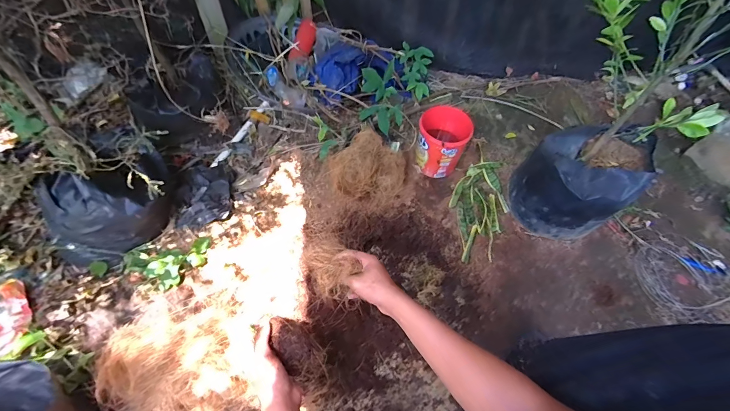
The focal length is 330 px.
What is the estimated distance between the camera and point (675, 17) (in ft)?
1.839

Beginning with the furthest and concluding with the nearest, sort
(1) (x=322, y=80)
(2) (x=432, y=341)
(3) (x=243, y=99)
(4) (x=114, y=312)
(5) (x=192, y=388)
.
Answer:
1. (3) (x=243, y=99)
2. (1) (x=322, y=80)
3. (4) (x=114, y=312)
4. (5) (x=192, y=388)
5. (2) (x=432, y=341)

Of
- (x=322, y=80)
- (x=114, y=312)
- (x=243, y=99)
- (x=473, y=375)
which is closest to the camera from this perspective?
(x=473, y=375)

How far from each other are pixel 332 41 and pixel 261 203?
2.068 ft

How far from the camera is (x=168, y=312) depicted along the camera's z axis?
76.8 cm

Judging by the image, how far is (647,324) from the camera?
792 millimetres

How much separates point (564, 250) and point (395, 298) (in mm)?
561

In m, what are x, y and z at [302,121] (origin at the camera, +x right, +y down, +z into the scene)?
(-0.205, -0.273, 1.089)

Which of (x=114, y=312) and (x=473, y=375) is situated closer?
(x=473, y=375)

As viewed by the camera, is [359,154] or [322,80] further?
[322,80]

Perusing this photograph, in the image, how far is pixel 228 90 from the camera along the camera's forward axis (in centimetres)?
113.5

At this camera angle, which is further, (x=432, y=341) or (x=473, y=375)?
(x=432, y=341)

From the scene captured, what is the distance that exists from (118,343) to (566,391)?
0.818m

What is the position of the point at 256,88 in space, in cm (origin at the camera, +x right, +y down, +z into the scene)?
(-34.8, -37.6, 107.4)

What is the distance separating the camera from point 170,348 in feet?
2.272

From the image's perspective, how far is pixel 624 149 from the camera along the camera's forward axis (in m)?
0.801

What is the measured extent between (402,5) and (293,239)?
86.9 centimetres

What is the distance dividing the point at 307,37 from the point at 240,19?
22.7 centimetres

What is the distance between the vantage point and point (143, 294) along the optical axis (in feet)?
2.582

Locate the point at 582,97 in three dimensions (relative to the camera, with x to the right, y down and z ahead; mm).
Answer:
(847, -419, 1299)

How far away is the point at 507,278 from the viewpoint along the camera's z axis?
2.714ft

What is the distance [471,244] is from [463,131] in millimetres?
324

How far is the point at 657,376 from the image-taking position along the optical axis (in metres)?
0.339
